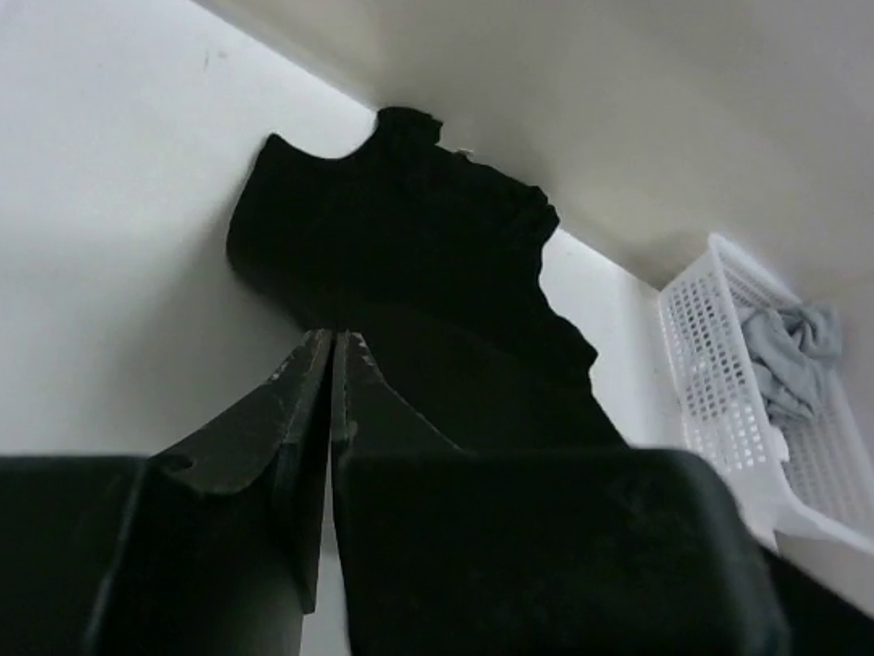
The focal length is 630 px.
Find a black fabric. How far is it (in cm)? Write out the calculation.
Location: (401, 243)
Edge pixels: (267, 139), (589, 386)
Size in the image = √((589 - 267)² + (386 - 139)²) = 406 px
Real size ≈ 40.5 cm
Depth = focal length · real size / size in the image = 630 · 40.5 / 406 = 62.8 cm
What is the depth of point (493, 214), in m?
0.699
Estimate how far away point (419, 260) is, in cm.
58.7
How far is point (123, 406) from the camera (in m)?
0.379
